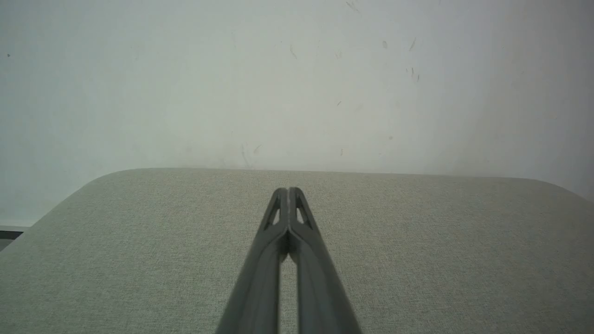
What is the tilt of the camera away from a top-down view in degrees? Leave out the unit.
64
